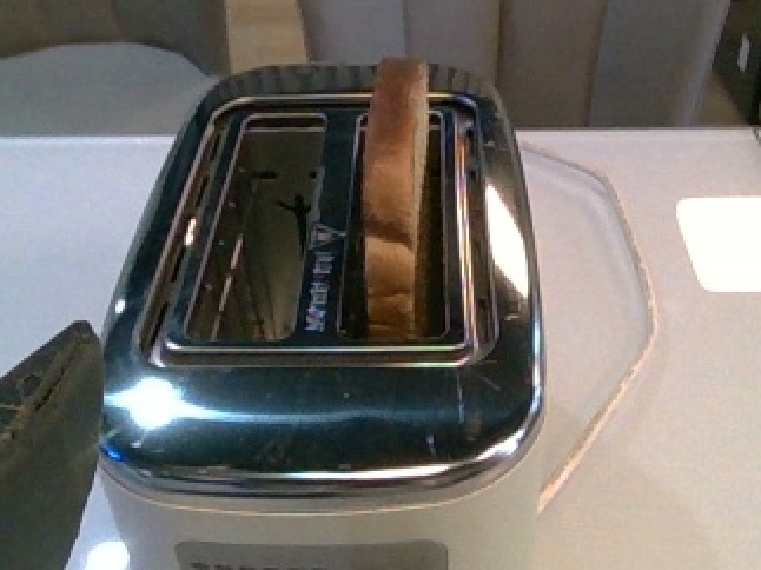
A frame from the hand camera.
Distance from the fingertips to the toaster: 19.5 centimetres.
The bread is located 23.0 centimetres from the end effector's fingertips.
